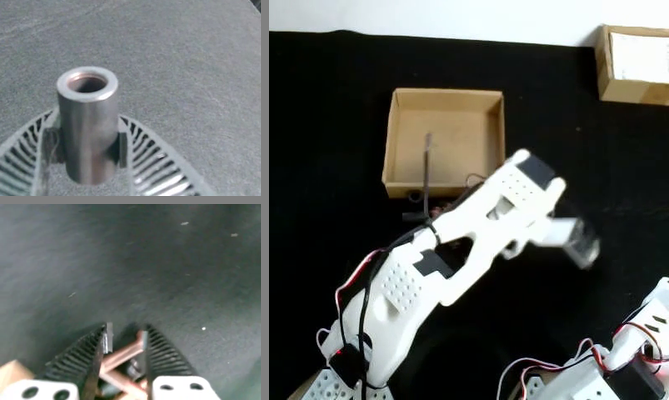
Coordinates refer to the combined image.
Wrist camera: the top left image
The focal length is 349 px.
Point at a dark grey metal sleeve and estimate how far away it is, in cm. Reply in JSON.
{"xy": [88, 111], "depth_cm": 11.3}
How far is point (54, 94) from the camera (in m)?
0.274
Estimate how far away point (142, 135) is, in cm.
11.8
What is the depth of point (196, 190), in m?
0.093
